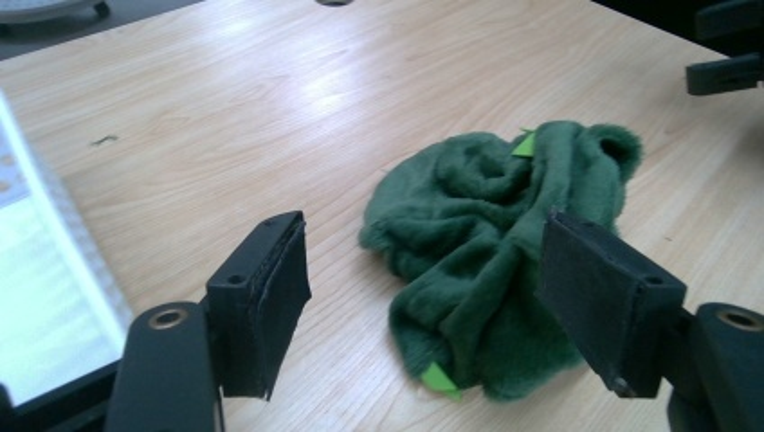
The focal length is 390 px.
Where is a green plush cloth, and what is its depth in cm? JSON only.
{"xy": [462, 202], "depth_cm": 21.8}
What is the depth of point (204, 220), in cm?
26.4
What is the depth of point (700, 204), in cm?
28.6
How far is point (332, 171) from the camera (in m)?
0.29
